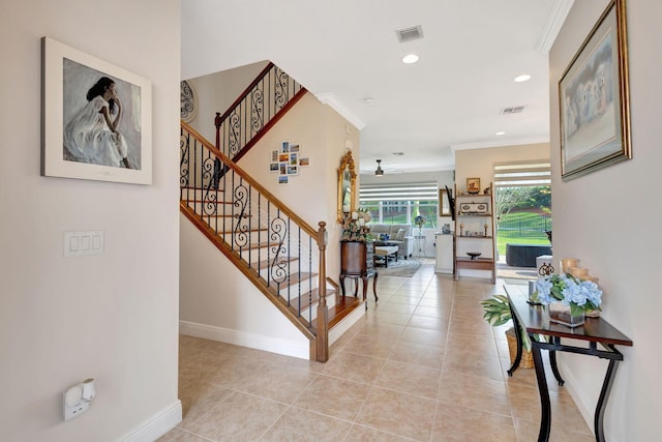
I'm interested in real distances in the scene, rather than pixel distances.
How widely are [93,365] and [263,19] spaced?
2445 millimetres

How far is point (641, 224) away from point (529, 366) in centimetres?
183

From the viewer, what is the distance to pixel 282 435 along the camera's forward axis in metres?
1.79

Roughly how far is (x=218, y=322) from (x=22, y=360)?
196cm

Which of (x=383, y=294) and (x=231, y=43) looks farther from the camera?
(x=383, y=294)

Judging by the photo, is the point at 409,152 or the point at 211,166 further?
the point at 409,152

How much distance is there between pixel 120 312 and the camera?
157 centimetres

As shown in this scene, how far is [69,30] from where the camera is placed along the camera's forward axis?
1358 mm

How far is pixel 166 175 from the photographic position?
1.80 m

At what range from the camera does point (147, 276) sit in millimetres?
1704

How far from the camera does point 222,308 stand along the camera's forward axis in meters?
3.10

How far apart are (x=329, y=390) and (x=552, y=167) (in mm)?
2477

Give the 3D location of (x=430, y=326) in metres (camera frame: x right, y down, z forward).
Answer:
(1.17, 1.23, 3.60)

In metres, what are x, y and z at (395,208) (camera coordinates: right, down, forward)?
(2.28, -0.44, 10.88)

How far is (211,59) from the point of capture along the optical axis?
291 cm

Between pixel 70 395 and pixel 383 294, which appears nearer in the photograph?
pixel 70 395

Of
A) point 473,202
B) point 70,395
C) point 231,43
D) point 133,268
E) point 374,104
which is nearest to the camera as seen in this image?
point 70,395

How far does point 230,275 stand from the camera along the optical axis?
3037mm

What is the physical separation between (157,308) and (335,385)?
4.53 ft

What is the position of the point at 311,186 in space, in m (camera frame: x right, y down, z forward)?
(-0.25, -0.45, 4.04)

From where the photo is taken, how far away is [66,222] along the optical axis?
1354 millimetres

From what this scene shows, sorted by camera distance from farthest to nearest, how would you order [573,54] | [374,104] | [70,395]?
[374,104]
[573,54]
[70,395]

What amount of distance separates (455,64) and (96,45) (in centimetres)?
289
